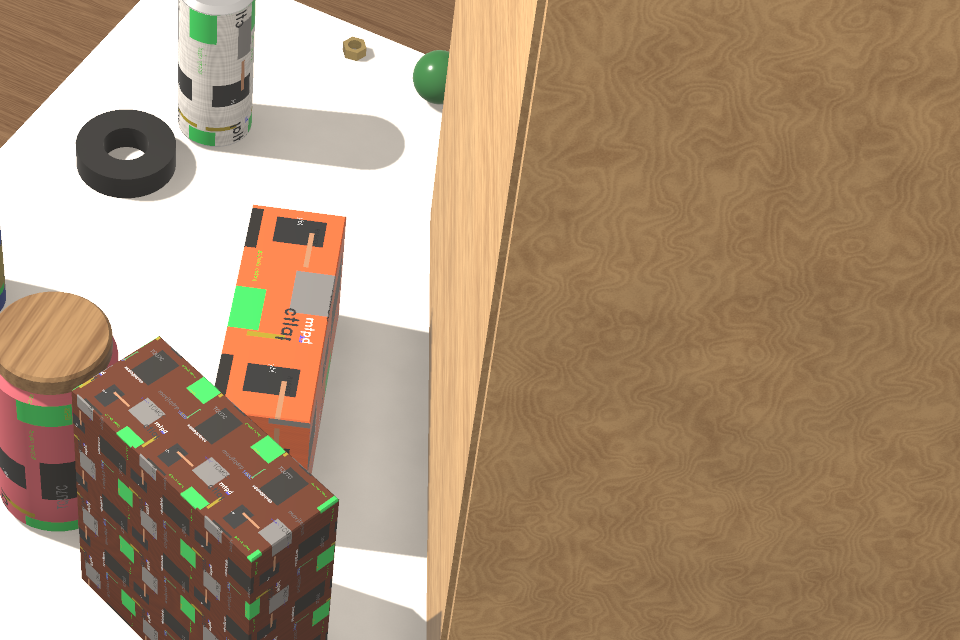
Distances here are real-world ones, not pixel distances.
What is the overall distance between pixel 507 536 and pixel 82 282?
48.9 centimetres

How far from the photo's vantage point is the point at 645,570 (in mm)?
1236

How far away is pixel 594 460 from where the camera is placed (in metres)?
1.164

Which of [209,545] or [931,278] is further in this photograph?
[209,545]

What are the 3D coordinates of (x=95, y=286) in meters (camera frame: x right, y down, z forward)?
(-0.261, -0.023, 1.584)

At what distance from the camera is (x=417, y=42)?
2715mm

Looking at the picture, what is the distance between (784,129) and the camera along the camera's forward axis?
3.255 ft

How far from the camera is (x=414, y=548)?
4.812ft

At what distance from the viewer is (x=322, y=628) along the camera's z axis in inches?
53.03

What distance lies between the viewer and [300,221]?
1.508m

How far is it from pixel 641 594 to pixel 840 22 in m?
0.410

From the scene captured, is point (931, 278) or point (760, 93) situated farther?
point (931, 278)

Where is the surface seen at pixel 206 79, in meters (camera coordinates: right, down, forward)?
(-0.190, -0.167, 1.627)

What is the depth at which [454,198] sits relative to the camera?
1399 millimetres

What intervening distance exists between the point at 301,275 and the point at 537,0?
0.558 meters

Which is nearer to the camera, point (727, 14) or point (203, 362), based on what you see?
point (727, 14)

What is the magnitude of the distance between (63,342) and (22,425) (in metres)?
0.056

